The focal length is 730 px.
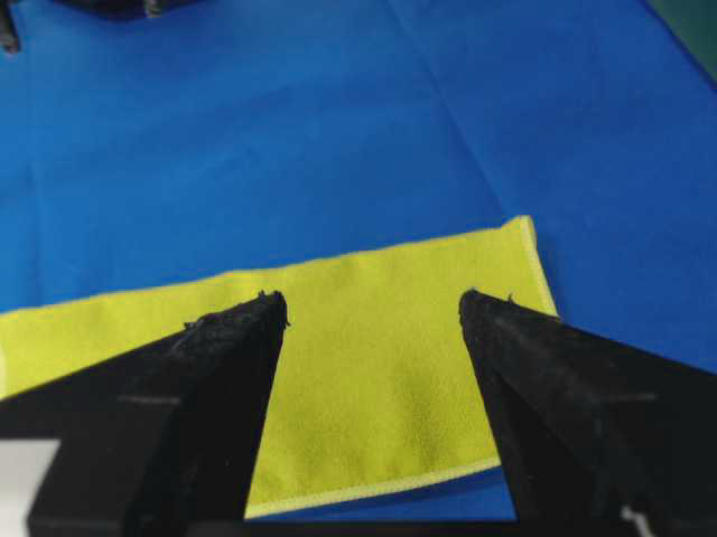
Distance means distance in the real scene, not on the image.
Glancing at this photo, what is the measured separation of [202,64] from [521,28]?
0.24m

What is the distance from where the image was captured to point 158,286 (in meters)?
0.41

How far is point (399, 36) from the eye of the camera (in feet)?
1.76

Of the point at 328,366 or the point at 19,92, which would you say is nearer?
the point at 328,366

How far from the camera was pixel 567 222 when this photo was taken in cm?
42.4

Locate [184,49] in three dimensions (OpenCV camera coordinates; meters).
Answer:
(-0.129, -0.175, 0.554)

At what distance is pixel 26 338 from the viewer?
396mm

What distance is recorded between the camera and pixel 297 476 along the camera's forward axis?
338 millimetres

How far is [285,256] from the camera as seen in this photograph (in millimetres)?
429

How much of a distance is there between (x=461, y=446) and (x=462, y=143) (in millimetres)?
210

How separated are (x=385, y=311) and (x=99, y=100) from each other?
0.29 m

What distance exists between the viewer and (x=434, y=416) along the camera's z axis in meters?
0.35

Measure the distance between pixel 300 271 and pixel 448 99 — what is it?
0.568 ft

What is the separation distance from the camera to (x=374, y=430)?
0.35 metres

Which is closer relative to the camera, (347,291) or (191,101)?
(347,291)

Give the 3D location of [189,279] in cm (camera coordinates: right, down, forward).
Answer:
(-9.6, 0.0, 42.5)

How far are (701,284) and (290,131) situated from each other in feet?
0.89

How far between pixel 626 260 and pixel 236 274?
0.22 meters

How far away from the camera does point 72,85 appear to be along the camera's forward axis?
0.54 m

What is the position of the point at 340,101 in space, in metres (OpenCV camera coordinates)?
(-0.010, -0.123, 0.505)

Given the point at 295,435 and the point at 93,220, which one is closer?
the point at 295,435
